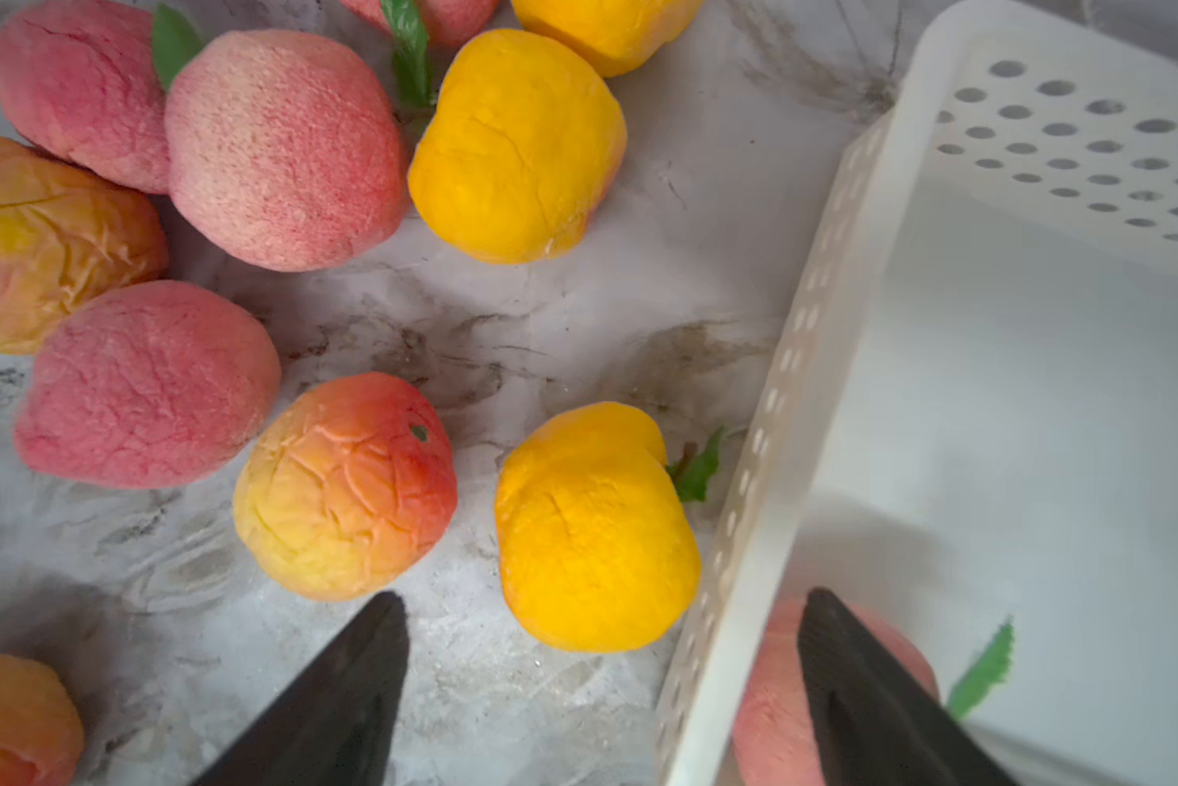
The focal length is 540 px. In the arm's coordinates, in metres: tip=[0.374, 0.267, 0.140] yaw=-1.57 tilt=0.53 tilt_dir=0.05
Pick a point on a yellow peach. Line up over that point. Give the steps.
Yellow peach: pixel (595, 527)
Where the gripper would land: (613, 524)
Offset right in the image ~ -0.005 m
Offset up in the image ~ -0.001 m
Image right, in the arm's axes = (cos(yaw), sin(yaw)) = (cos(-1.57), sin(-1.57)) = (0.001, -1.000)
Image up, in the arm's axes = (-sin(yaw), cos(yaw)) = (1.000, 0.001)
Move = offset right * image right + offset up * image up = -0.005 * (0.001, -1.000) + (-0.001) * (1.000, 0.001) = (-0.001, 0.005) m
New position = tip + move = (0.374, 0.267) + (-0.001, 0.005) = (0.373, 0.272) m
Distance to move = sqrt((-0.001)**2 + 0.005**2) = 0.005 m
Lined up before moving (within 0.02 m)? 0.005 < 0.02, so yes
